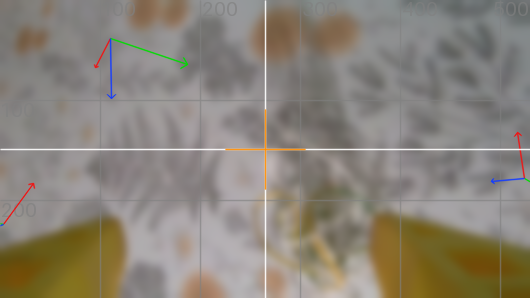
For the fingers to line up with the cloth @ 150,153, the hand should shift 7.7 cm left.
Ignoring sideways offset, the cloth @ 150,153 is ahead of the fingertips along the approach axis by 17.7 cm.
